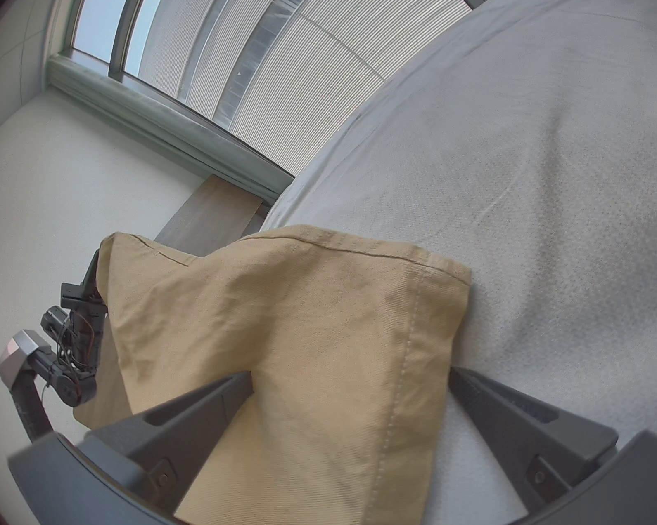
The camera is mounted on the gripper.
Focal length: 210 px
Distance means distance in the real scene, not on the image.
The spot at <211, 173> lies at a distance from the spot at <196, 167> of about 12 cm.
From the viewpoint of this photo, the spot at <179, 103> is 105 cm away.
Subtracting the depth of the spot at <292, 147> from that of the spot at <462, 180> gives -110 cm.
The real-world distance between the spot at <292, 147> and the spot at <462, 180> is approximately 131 cm.
